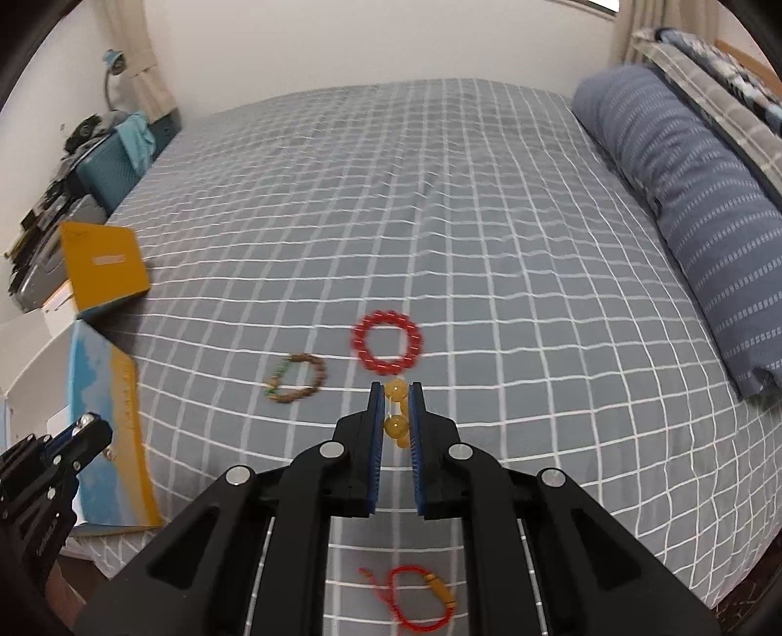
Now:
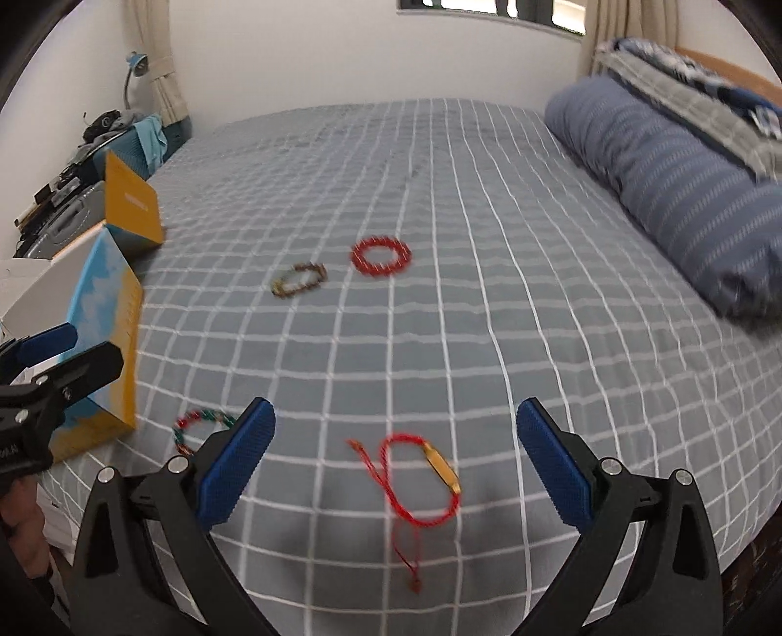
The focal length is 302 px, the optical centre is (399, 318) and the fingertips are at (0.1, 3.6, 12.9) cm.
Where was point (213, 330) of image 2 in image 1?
[213, 439]
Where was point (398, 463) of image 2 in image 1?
[403, 586]
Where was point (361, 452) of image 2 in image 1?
[372, 577]
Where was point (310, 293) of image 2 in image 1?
[309, 398]
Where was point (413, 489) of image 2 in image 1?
[415, 604]
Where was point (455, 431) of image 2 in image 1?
[455, 561]
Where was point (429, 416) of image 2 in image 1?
[433, 549]
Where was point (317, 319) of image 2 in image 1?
[320, 438]
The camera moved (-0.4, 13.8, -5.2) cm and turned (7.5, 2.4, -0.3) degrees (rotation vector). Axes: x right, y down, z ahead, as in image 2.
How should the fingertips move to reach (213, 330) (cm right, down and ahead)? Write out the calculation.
Same point in image 1: (213, 439)
Lens distortion: too large to triangulate
Depth by eye ≈ 27.7 cm
Right of the camera ≈ -19.8 cm
Down from the camera ≈ 1.3 cm
Offset = (right, down, depth) - fingertips = (-19.8, 1.3, 27.7) - (0.1, 3.6, 12.9) = (-19.9, -2.3, 14.8) cm
Would the fingertips close on that exact spot? no
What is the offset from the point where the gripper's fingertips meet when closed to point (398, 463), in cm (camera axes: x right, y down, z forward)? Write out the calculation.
Same point in image 1: (403, 586)
Lens distortion: too large to triangulate
Depth by eye ≈ 19.6 cm
Right of the camera ≈ -0.1 cm
Down from the camera ≈ 10.3 cm
Offset = (right, down, depth) - fingertips = (-0.1, 10.3, 19.6) - (0.1, 3.6, 12.9) = (-0.2, 6.7, 6.7) cm
Would the fingertips close on that exact spot? no
